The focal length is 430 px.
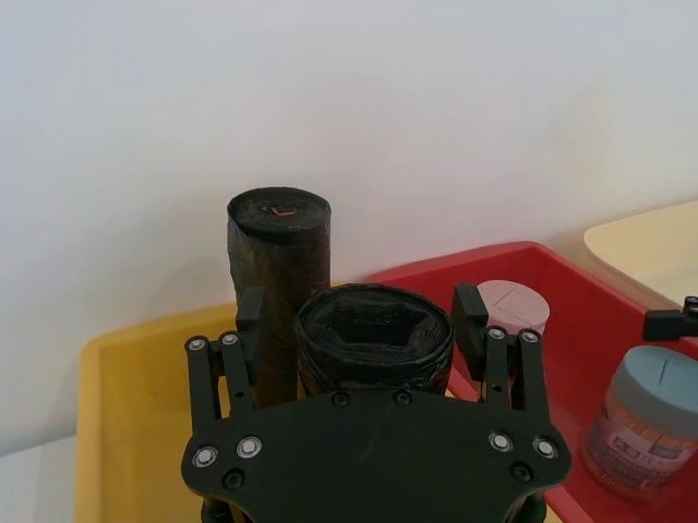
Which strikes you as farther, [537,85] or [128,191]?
[537,85]

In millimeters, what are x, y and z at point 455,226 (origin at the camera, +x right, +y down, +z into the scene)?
(90, -31, 361)

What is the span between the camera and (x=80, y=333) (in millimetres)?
270

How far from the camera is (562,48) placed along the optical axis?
0.32 meters

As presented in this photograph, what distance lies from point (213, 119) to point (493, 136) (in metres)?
0.21

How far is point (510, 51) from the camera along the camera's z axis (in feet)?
0.98

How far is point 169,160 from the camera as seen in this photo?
9.62 inches

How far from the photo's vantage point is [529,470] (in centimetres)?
9.7

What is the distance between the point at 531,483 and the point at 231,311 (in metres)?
0.24

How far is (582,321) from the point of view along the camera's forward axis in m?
0.36

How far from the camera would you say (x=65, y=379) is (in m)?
0.28

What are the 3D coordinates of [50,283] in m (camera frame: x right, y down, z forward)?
(-0.173, 0.012, 0.247)

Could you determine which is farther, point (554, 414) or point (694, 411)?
point (554, 414)

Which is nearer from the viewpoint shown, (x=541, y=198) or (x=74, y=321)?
(x=74, y=321)

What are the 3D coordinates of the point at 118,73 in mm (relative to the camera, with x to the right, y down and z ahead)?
(-115, -95, 214)

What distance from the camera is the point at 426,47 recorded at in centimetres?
27.2

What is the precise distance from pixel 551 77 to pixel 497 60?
6.2 cm

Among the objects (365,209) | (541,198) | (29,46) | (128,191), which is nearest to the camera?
(29,46)

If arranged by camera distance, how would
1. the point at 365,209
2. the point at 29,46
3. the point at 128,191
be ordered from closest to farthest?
1. the point at 29,46
2. the point at 128,191
3. the point at 365,209

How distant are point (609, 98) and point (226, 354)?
400 mm

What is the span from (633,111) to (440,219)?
0.23 meters

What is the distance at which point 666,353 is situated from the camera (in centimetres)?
25.6

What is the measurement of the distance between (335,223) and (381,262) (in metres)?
0.06
